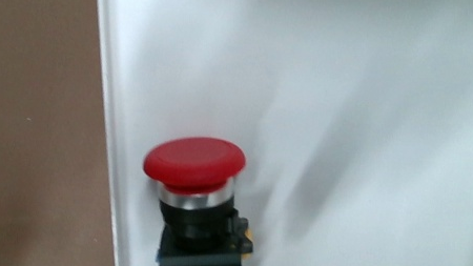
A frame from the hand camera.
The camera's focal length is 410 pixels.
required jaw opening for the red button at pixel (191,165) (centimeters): 4.8
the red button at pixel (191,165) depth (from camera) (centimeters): 18.6
